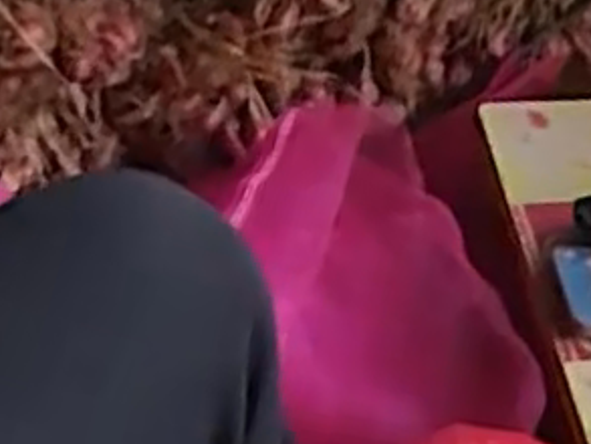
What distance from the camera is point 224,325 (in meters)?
0.427

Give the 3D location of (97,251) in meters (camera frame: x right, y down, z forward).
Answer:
(-0.064, 0.009, 0.430)

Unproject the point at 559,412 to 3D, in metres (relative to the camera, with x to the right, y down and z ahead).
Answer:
(0.164, 0.119, 0.796)

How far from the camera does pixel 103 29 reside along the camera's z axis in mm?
1057

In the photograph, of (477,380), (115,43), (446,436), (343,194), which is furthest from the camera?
(115,43)

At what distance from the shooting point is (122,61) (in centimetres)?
105.7

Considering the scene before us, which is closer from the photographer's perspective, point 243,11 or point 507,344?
point 507,344

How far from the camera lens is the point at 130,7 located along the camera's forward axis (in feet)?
3.537

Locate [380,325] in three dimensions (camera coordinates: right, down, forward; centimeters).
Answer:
(5.6, 6.9, 86.0)

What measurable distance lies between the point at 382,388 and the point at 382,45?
1.101 feet

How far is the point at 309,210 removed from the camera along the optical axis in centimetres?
90.2

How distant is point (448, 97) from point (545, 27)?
11.1 cm

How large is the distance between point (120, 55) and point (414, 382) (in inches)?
15.45

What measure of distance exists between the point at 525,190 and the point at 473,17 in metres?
0.194

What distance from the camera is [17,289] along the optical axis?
1.414 ft

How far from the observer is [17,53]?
99.1 cm

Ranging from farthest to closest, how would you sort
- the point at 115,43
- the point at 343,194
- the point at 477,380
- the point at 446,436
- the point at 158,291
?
the point at 115,43 > the point at 343,194 > the point at 477,380 > the point at 446,436 > the point at 158,291

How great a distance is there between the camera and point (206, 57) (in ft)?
3.477

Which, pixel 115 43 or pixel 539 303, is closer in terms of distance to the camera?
pixel 539 303

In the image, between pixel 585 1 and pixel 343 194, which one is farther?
pixel 585 1

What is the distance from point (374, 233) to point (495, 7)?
29.5 cm

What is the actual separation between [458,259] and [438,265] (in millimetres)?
14

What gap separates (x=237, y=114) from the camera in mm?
1057
